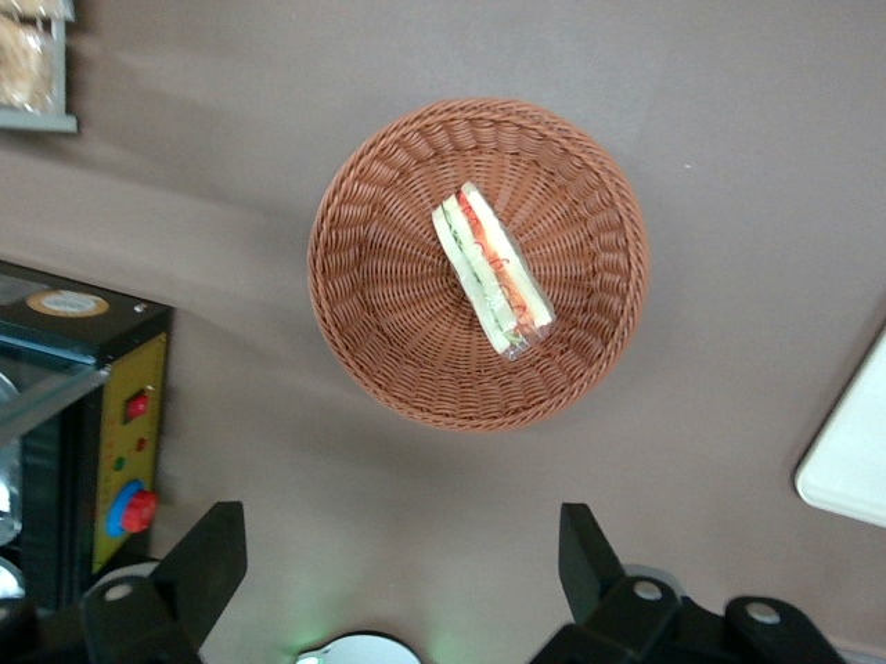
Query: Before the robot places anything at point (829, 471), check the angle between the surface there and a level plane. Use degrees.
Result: 0 degrees.
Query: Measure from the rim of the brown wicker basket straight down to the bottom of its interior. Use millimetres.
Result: 43 millimeters.
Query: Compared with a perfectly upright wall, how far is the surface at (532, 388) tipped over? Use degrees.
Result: 34 degrees.
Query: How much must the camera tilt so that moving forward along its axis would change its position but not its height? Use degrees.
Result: 72 degrees.
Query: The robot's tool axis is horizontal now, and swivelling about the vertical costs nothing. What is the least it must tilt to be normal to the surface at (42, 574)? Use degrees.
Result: 88 degrees.
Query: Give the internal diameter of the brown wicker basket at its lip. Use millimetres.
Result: 275 millimeters.
